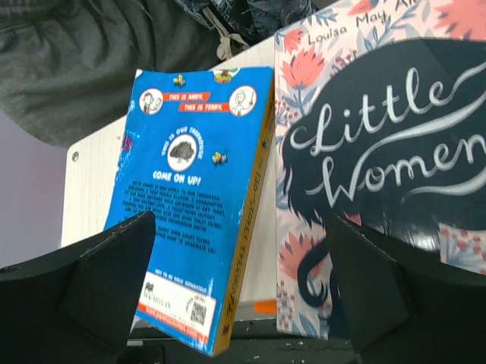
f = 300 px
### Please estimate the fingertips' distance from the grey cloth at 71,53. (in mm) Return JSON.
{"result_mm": 449}

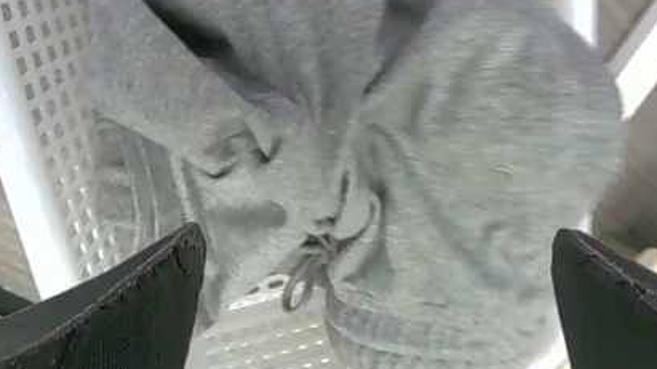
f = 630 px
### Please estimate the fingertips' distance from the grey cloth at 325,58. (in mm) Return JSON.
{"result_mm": 78}

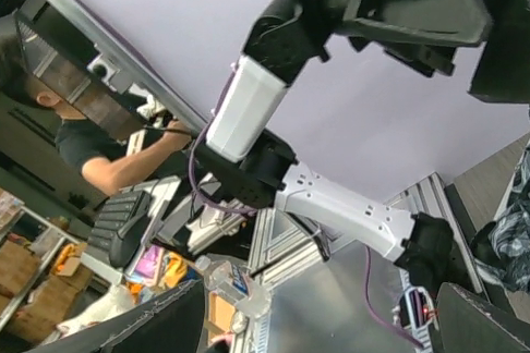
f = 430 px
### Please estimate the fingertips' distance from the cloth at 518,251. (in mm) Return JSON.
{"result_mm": 371}

